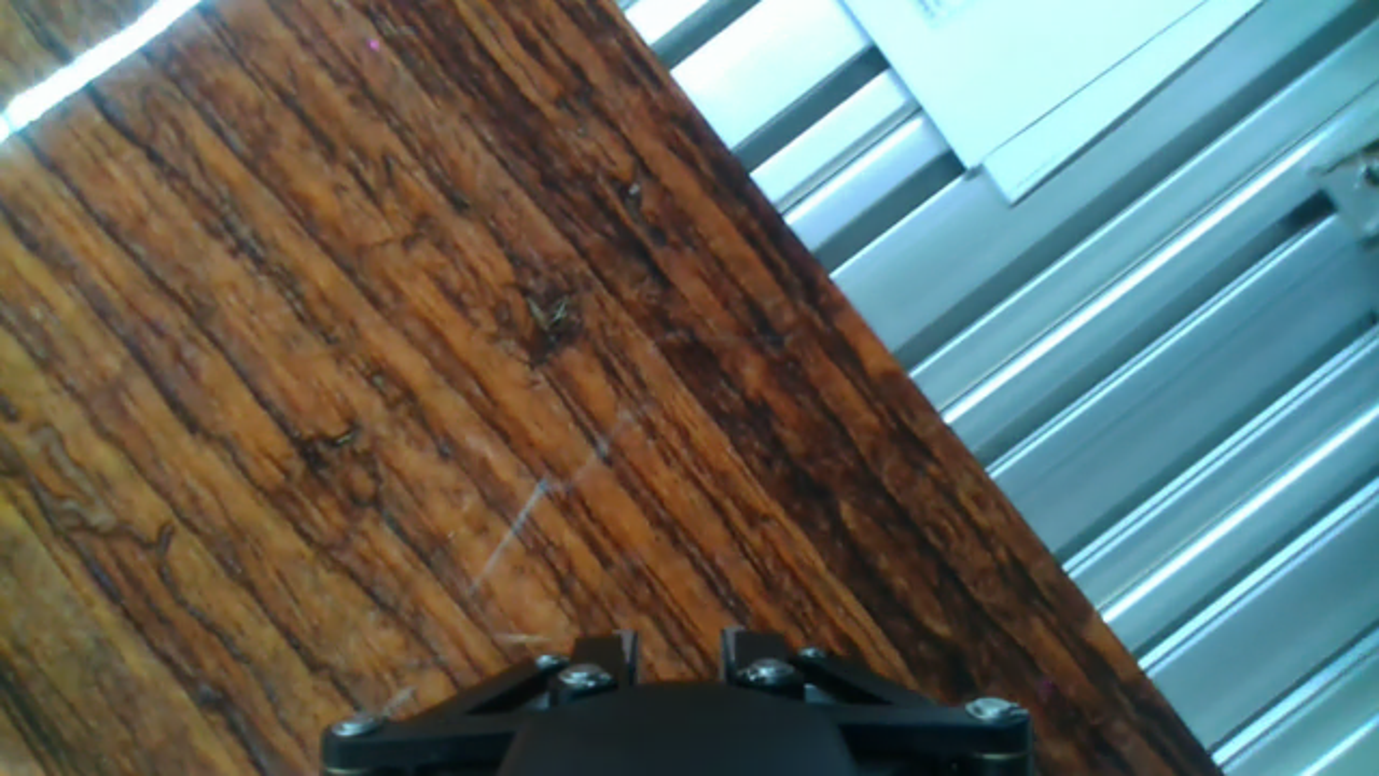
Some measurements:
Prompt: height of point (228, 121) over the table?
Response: 0.000 meters

